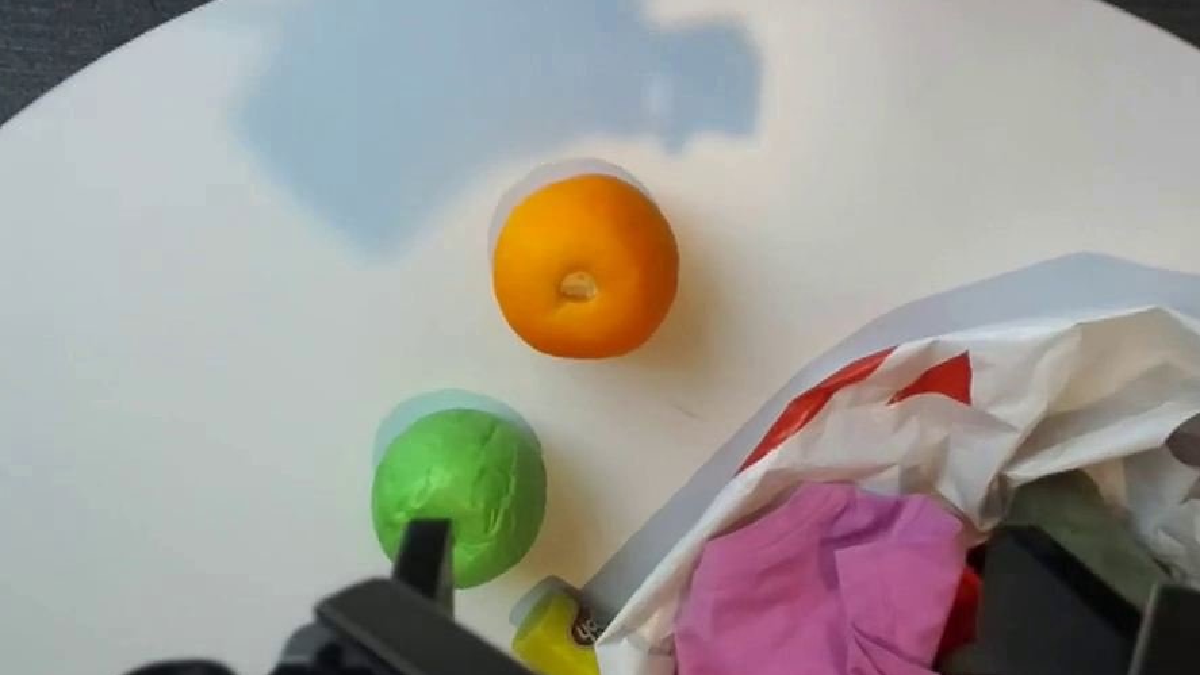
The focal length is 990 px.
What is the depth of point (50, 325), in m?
0.470
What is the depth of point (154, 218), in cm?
44.5
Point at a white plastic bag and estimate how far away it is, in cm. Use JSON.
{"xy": [1084, 398], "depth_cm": 40.4}
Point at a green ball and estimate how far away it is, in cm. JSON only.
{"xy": [464, 487], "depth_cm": 41.4}
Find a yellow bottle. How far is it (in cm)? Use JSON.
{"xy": [554, 640], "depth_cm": 48.2}
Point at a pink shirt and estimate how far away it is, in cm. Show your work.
Pixel: (816, 616)
Edge pixels: (674, 625), (944, 633)
Apparent span = √((944 − 674)² + (633 − 625)²) = 270 px
Actual span ≈ 11.7 cm
Depth = focal length × actual span / apparent span = 990 × 11.7 / 270 = 42.9 cm
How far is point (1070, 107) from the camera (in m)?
0.400
